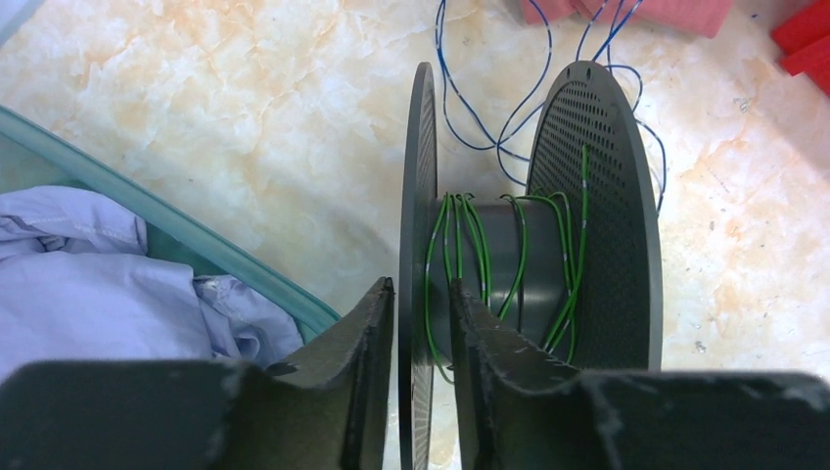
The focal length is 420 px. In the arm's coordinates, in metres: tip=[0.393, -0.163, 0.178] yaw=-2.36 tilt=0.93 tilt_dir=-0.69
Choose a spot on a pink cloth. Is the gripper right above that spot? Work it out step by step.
Pink cloth: pixel (696, 20)
Spot straight below the gripper: (421, 289)
Offset right in the picture ≈ 0.161 m
Offset up in the picture ≈ 0.163 m
Picture right, in the arm's axes = (cos(yaw), sin(yaw)) = (cos(-2.36), sin(-2.36)) = (-0.710, -0.704)
Picture up, in the arm's axes = (-sin(yaw), cos(yaw)) = (0.704, -0.710)
Move = offset right × picture right + offset up × picture up = 0.161 × (-0.710, -0.704) + 0.163 × (0.704, -0.710) = (0.000, -0.229) m
Target = tip + move = (0.393, -0.163) + (0.000, -0.229) = (0.393, -0.392) m
Length of the move = √(0.000² + (-0.229)²) = 0.229 m
Lined up (within 0.02 m)? 0.229 ≥ 0.02, so no
